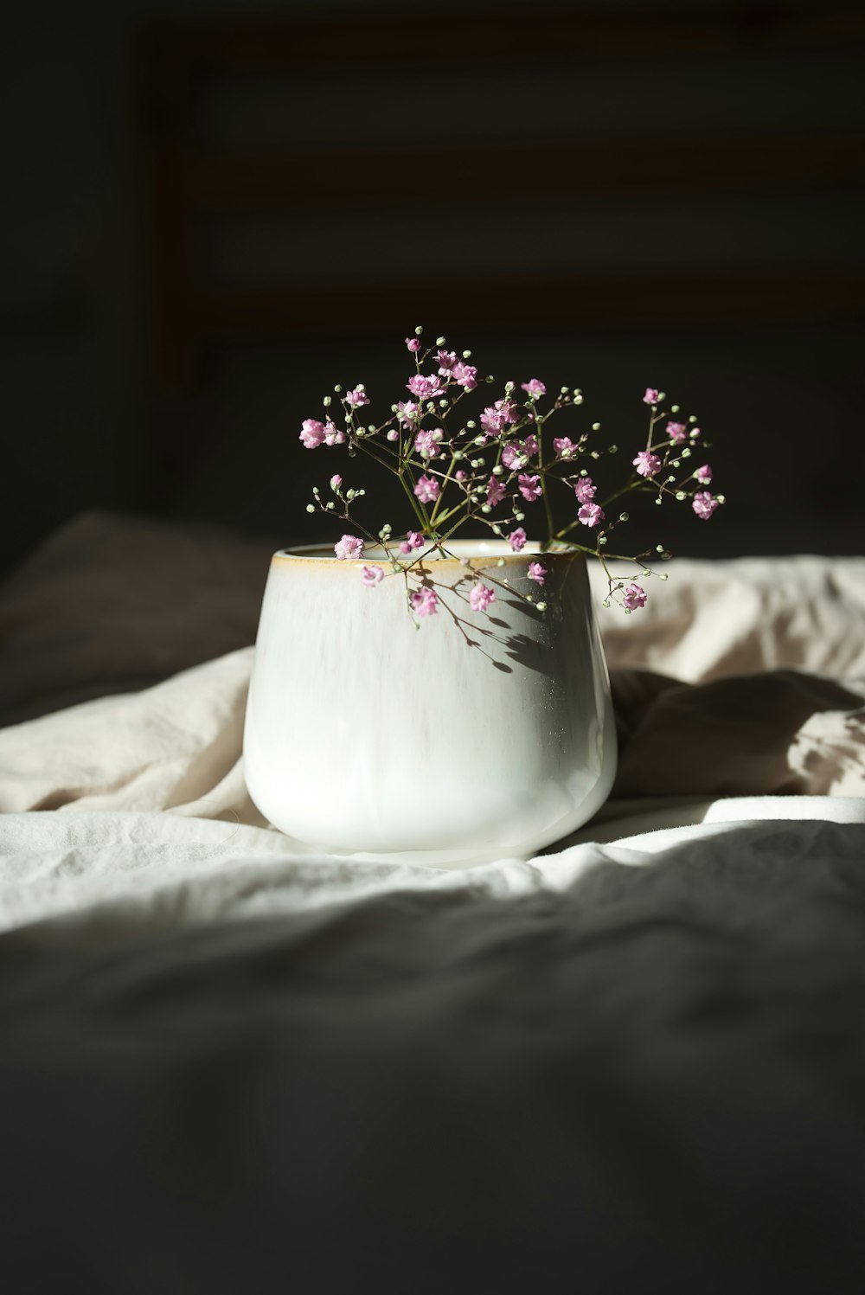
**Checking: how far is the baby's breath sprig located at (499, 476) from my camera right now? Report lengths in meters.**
0.522

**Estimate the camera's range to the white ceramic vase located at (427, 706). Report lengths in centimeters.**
50.7

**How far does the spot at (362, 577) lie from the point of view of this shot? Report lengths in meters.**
0.509

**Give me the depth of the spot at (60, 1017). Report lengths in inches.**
16.3

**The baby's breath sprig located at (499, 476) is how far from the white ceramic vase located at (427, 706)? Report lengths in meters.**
0.067

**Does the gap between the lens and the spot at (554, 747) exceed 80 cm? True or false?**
false

